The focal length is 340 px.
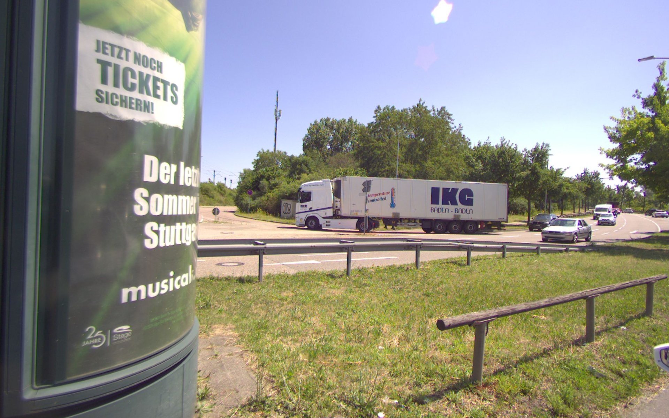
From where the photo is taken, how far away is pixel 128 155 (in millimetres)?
1618

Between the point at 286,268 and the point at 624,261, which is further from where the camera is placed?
the point at 624,261

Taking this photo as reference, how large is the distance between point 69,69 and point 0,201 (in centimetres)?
57

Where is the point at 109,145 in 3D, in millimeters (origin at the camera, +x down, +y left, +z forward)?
(-274, 1008, 1547)

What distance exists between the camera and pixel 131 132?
1.66 m

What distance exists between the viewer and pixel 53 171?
1381 mm

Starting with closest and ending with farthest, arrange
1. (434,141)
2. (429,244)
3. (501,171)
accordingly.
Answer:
(429,244)
(501,171)
(434,141)

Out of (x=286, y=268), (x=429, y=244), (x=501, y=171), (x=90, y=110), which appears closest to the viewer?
(x=90, y=110)

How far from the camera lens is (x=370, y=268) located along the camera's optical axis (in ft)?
26.9

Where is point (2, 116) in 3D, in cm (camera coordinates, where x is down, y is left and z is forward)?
(-34, 128, 133)

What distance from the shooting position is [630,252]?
12494mm

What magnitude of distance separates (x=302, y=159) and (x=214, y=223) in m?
24.8

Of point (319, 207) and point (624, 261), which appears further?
point (319, 207)

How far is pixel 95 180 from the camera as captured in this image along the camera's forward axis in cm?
151

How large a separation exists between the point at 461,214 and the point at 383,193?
6.53 m

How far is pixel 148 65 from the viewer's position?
67.6 inches

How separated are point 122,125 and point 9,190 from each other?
1.60 feet

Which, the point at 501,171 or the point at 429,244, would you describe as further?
the point at 501,171

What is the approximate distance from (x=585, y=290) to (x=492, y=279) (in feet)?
5.26

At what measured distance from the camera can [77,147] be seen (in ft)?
4.77

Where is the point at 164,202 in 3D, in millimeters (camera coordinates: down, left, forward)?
(-35, 935, 1896)

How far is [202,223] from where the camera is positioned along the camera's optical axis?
24.1 meters

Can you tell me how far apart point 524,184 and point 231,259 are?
37.7 meters
